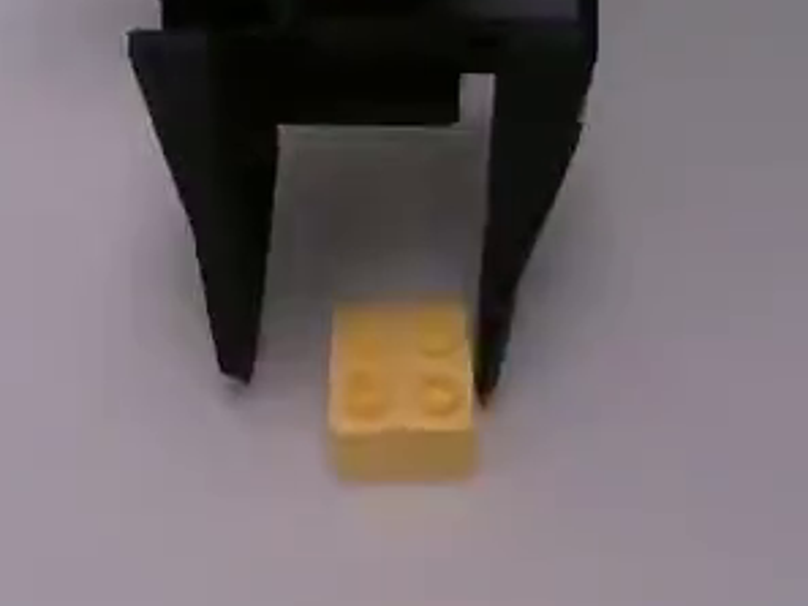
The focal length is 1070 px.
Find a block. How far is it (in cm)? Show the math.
Position in the image: (401, 406)
Edges: (402, 305), (402, 479)
Span in the image = 479 − 305 = 174 px
Real span ≈ 4.1 cm
Depth = focal length × real span ÷ span in the image = 1070 × 4.1 ÷ 174 = 25.2 cm
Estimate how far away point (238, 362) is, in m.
0.247
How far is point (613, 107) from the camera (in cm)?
32.5
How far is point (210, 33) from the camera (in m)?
0.227
